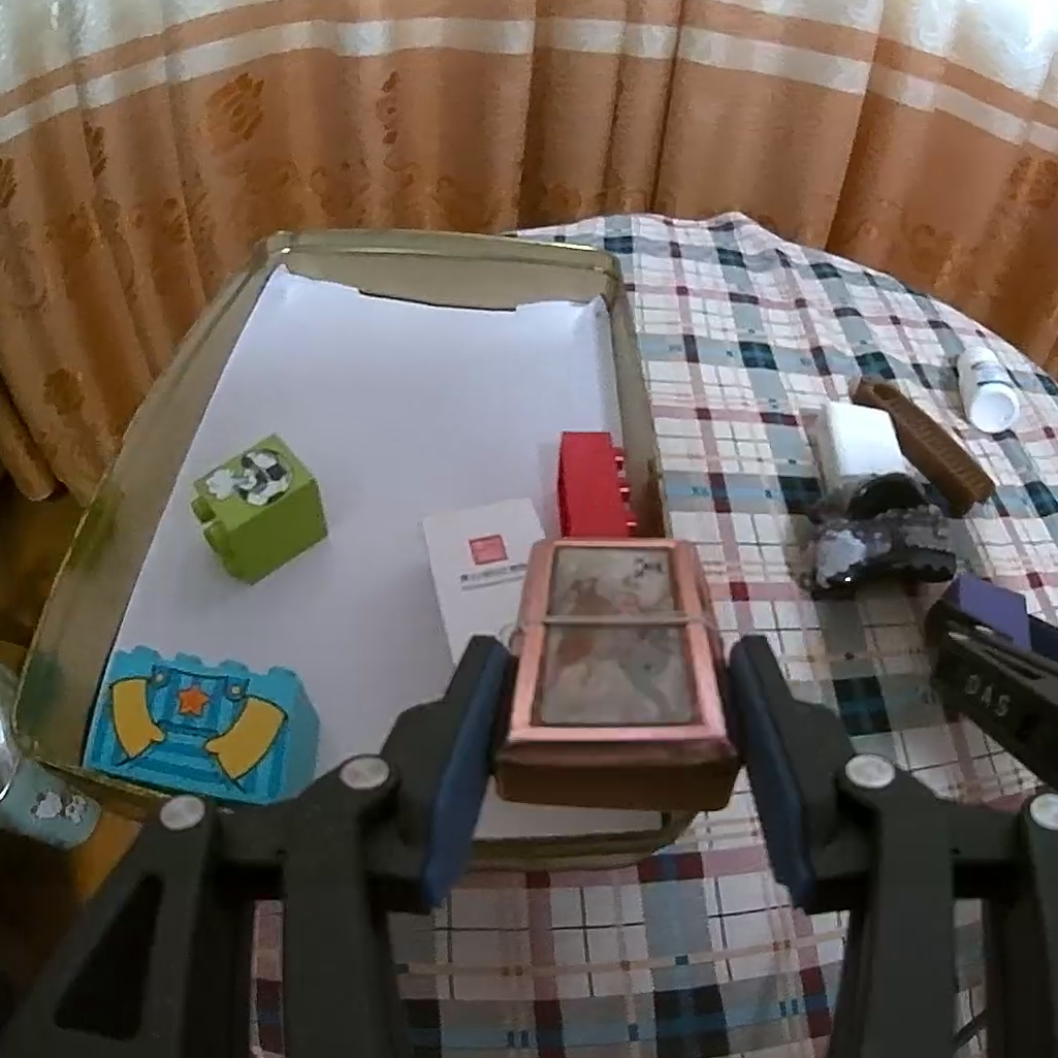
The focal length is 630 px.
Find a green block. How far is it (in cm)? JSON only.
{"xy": [260, 507], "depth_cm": 18.8}
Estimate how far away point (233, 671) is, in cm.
14.8
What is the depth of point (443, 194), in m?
0.608
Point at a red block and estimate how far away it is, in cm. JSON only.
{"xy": [594, 479], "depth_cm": 22.4}
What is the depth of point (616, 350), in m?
0.305
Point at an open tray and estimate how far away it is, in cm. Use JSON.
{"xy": [118, 490], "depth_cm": 17.0}
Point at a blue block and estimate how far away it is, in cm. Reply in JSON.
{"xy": [197, 720], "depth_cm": 13.4}
